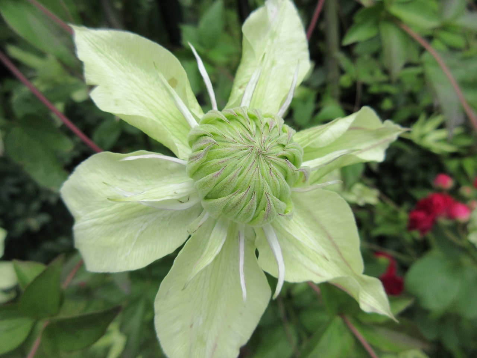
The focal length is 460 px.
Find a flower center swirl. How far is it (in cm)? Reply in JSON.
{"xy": [243, 165], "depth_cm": 11.4}
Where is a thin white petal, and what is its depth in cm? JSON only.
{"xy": [242, 259], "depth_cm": 11.9}
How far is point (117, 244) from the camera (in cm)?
11.9
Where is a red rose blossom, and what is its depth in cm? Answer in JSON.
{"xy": [390, 276], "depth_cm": 22.5}
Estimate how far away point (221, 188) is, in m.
0.116
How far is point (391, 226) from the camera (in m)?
0.259
